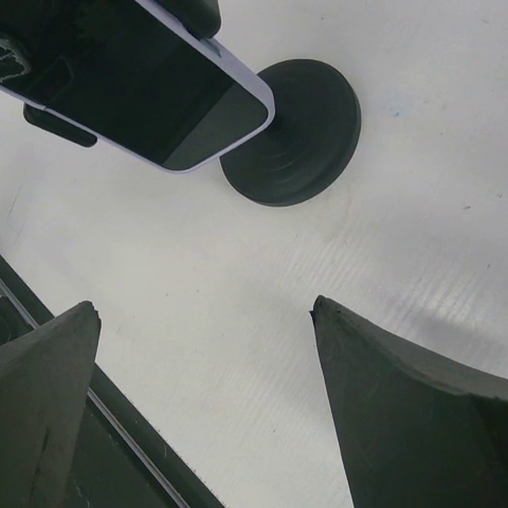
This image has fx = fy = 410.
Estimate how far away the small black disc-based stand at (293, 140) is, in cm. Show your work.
Real size: about 11.0 cm
Edge pixels: (265, 205), (327, 66)
Apparent size = sqrt((327 - 265)^2 + (205 - 66)^2) = 152 px
Distance = focal length * real size / apparent size = 410 * 11.0 / 152 = 29.7 cm
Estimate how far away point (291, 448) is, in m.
0.281
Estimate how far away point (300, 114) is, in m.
0.302
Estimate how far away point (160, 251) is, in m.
0.377
